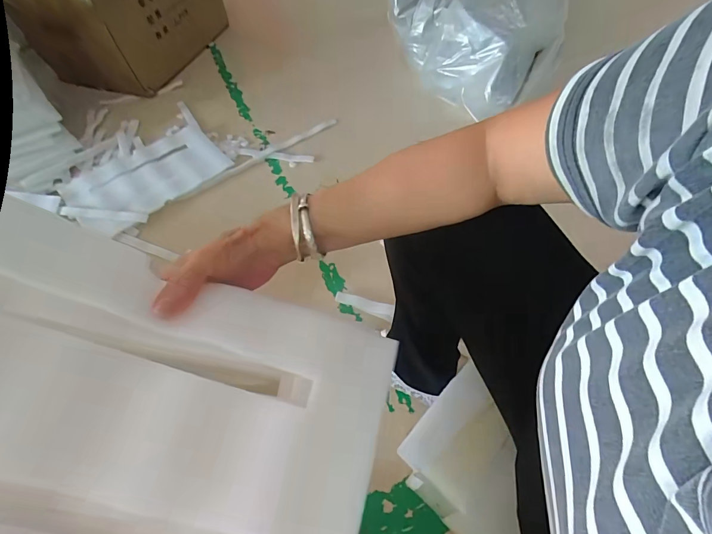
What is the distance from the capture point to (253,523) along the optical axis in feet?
0.727

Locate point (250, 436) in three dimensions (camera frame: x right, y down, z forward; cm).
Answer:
(-7.0, 11.3, 24.8)

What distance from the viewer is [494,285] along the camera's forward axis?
435mm

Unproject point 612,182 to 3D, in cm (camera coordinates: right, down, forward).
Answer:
(13.1, -4.3, 19.0)

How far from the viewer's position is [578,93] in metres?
0.202

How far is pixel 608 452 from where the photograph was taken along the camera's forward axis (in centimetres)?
16.5

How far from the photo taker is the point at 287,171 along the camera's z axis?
937mm

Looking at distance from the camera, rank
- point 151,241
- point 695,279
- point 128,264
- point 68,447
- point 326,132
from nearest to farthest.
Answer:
point 695,279, point 68,447, point 128,264, point 151,241, point 326,132

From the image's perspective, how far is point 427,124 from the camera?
116.9 centimetres

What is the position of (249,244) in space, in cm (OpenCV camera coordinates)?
(-8.4, -1.8, 29.4)

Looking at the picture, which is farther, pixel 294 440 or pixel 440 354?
pixel 440 354

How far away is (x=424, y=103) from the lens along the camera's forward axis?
1113 millimetres

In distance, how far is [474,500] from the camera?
427 millimetres

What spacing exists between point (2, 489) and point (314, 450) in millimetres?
167

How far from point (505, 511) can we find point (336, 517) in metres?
0.288

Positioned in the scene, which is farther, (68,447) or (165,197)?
(165,197)

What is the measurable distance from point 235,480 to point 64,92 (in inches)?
54.12

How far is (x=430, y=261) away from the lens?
443 mm

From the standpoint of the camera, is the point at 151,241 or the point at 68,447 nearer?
the point at 68,447

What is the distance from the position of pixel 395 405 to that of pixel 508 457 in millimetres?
222

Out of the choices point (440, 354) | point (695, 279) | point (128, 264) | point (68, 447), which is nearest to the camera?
point (695, 279)

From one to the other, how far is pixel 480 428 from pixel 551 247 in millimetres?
238

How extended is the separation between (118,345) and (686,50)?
0.330 m
